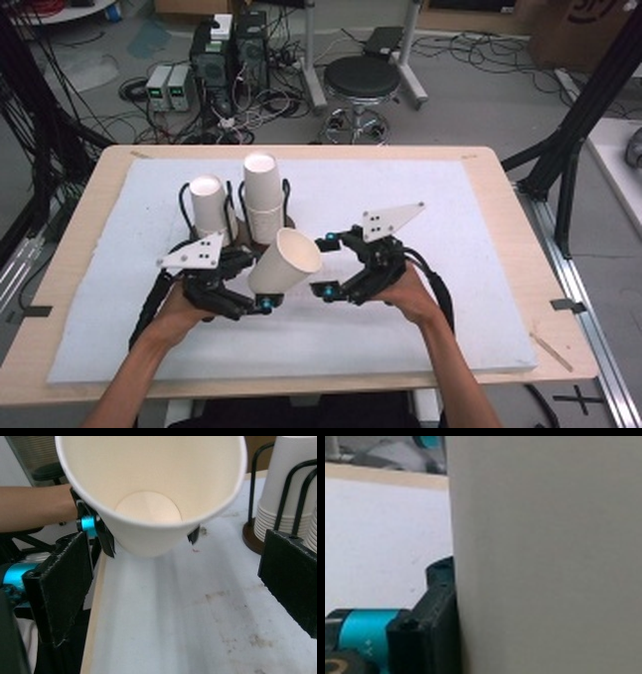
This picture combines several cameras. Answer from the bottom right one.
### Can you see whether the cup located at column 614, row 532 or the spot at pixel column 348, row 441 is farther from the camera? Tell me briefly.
The spot at pixel column 348, row 441 is the farther one.

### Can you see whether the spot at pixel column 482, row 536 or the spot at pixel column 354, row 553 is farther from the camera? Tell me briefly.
The spot at pixel column 354, row 553 is the farther one.

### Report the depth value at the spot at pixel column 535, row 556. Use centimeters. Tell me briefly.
Roughly 7.1 centimeters.

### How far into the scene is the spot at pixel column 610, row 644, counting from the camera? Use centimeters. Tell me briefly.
That's 6.8 centimeters.

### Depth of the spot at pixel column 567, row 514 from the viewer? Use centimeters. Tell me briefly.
Looks like 6.8 centimeters.

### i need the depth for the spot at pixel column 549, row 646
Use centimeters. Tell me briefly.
Looks like 7.1 centimeters.

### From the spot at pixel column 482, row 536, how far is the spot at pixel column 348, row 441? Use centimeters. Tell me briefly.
327.2 centimeters

